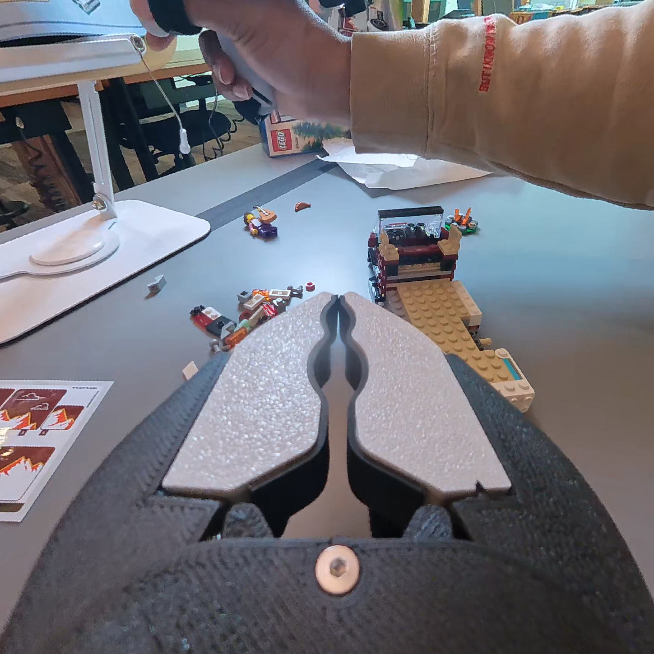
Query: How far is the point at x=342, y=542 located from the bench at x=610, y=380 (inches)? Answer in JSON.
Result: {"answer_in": 9.2}
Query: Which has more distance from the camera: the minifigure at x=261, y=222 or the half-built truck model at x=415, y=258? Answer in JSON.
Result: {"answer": "minifigure"}
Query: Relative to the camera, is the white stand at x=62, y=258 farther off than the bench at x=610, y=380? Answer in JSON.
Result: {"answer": true}
